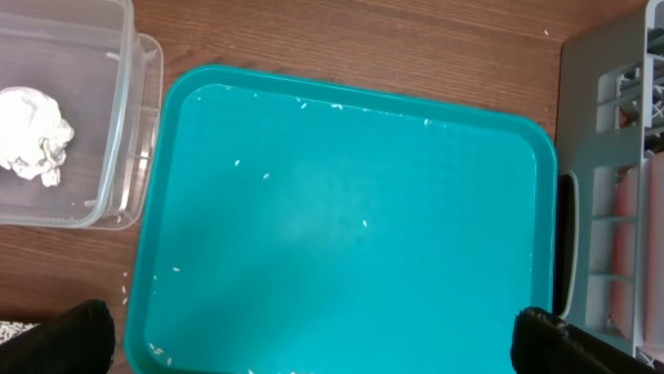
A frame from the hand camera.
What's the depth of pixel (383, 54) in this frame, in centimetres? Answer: 44.9 cm.
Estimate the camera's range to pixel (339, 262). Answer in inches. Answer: 16.4 in.
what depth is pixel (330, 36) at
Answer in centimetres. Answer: 44.0 cm.
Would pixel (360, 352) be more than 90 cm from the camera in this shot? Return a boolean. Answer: False
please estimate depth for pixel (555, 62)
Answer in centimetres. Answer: 48.9 cm.
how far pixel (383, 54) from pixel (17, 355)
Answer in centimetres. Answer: 43.3 cm.
